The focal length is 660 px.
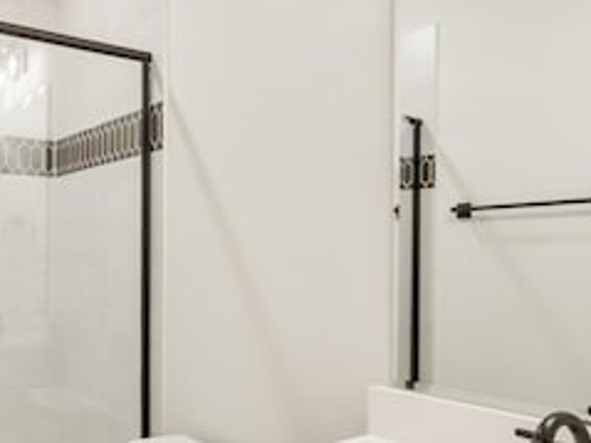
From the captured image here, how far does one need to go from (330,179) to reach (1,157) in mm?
1186

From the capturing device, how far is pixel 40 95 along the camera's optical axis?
6.84 feet

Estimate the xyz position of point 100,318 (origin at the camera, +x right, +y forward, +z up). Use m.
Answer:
(-0.64, 2.05, -0.32)

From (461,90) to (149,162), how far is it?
1104 mm

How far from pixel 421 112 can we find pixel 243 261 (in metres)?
0.61

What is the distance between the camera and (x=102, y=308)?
2045 millimetres

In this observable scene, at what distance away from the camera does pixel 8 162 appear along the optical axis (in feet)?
6.78

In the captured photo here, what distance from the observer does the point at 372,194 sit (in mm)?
1364

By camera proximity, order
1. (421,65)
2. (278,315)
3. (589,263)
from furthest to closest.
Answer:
(278,315) → (421,65) → (589,263)

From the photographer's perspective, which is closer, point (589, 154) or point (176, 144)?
point (589, 154)

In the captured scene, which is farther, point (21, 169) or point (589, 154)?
point (21, 169)

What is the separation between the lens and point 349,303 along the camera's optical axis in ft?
4.57

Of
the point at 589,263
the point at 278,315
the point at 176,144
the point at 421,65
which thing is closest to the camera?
the point at 589,263

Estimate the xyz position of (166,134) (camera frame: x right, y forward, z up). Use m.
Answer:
(-0.40, 1.98, 0.26)

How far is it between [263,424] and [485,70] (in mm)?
939

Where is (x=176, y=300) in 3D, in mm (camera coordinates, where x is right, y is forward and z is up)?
(-366, 1928, -242)

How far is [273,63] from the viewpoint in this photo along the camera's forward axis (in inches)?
63.5

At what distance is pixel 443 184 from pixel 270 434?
0.74m

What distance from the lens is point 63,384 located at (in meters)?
2.09

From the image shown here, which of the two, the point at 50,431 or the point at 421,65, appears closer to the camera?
the point at 421,65

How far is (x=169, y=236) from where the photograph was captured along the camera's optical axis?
1964 mm

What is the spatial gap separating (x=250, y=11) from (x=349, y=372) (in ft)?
3.03

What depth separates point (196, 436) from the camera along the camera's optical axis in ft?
5.95
